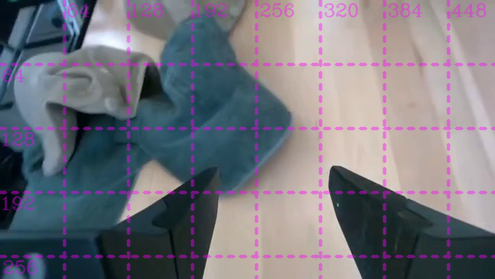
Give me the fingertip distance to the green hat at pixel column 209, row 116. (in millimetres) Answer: about 181 mm
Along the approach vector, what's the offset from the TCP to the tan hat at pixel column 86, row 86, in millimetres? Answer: about 180 mm
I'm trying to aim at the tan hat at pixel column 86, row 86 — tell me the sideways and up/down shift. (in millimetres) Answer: left by 187 mm and up by 14 mm
